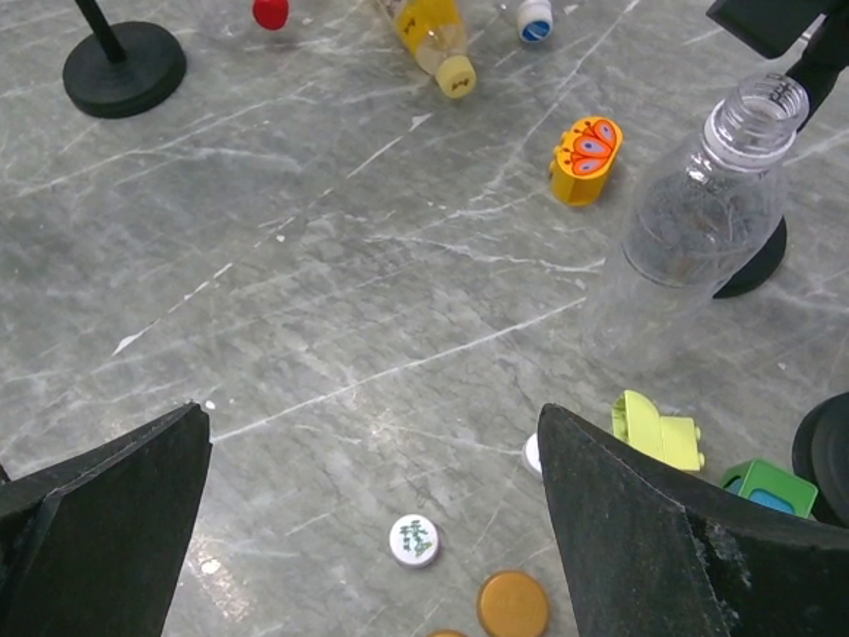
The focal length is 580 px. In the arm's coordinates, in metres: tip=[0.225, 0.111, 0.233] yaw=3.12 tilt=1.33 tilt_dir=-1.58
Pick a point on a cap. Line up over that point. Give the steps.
Cap: at (455, 73)
Spot straight below the gripper: (415, 535)
Gap right in the image ~ 0.039 m
Gap up in the image ~ 0.355 m
Image right, in the arm's axes = (cos(yaw), sin(yaw)) = (cos(3.12), sin(3.12)) = (-1.000, 0.022)
Image up, in the arm's axes = (-sin(yaw), cos(yaw)) = (-0.022, -1.000)
Move = gap right * image right + gap up * image up = 0.039 * (-1.000, 0.022) + 0.355 * (-0.022, -1.000) = (-0.047, -0.354) m
Target = tip + move = (0.225, 0.111) + (-0.047, -0.354) = (0.178, -0.243) m
Distance to move = sqrt((-0.047)**2 + (-0.354)**2) = 0.357 m
Lined up before moving (within 0.02 m)? 0.357 >= 0.02, so no
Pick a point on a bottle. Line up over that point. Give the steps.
Bottle: at (707, 205)
Spot straight below the gripper: (415, 535)
Gap right in the image ~ 0.132 m
Gap up in the image ~ 0.110 m
Image right, in the arm's axes = (cos(yaw), sin(yaw)) = (cos(3.12), sin(3.12)) = (-1.000, 0.022)
Image up, in the arm's axes = (-sin(yaw), cos(yaw)) = (-0.022, -1.000)
Move = gap right * image right + gap up * image up = 0.132 * (-1.000, 0.022) + 0.110 * (-0.022, -1.000) = (-0.134, -0.107) m
Target = tip + move = (0.225, 0.111) + (-0.134, -0.107) = (0.091, 0.004) m
Distance to move = sqrt((-0.134)**2 + (-0.107)**2) = 0.171 m
Lined up before moving (within 0.02 m)? 0.171 >= 0.02, so no
